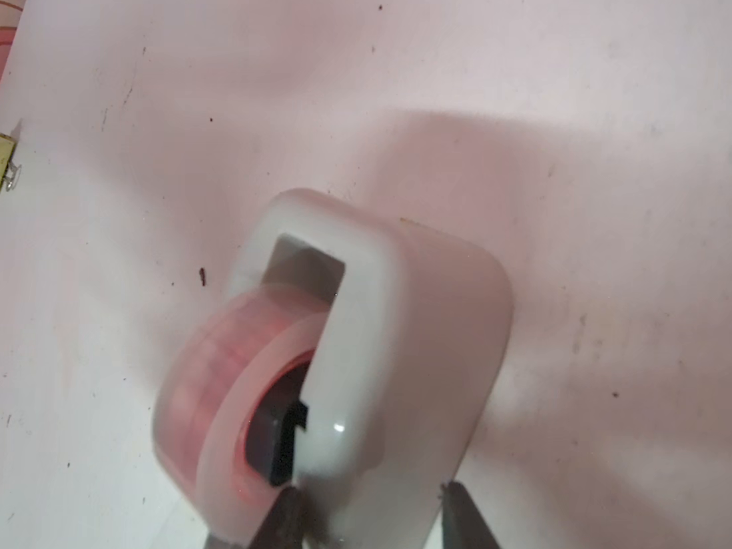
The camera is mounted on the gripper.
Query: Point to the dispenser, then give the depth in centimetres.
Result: x=410, y=340, 9 cm
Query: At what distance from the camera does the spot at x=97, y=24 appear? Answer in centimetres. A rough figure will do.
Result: 36 cm
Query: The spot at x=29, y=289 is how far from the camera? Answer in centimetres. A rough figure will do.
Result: 33 cm
